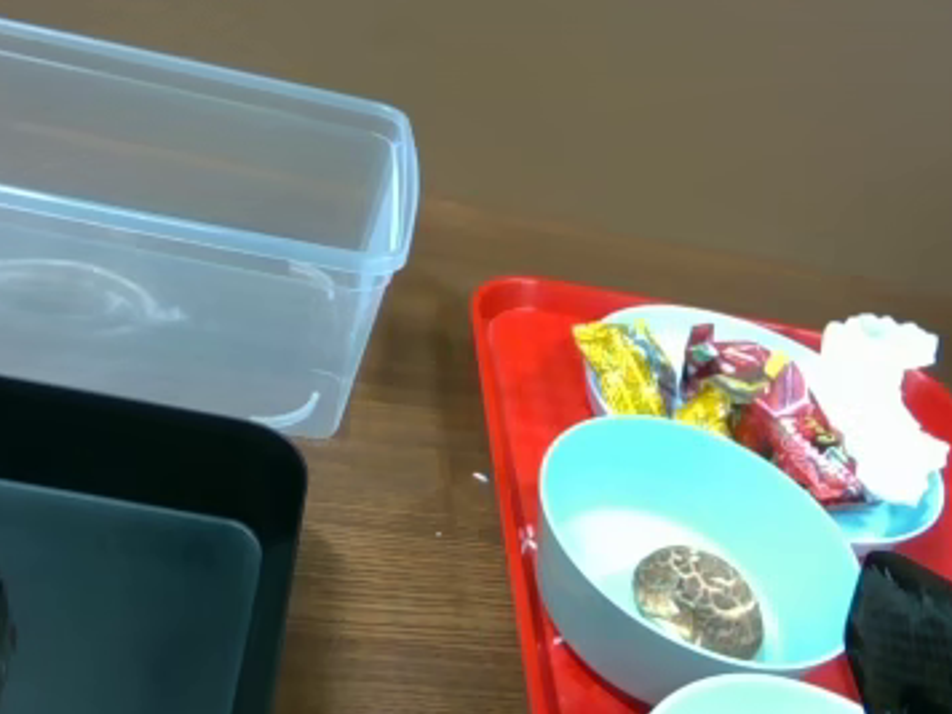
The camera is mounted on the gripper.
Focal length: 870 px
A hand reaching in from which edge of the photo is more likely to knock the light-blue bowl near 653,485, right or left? right
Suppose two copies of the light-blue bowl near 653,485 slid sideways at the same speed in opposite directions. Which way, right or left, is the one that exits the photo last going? left
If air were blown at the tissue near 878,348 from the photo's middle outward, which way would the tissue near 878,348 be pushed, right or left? right
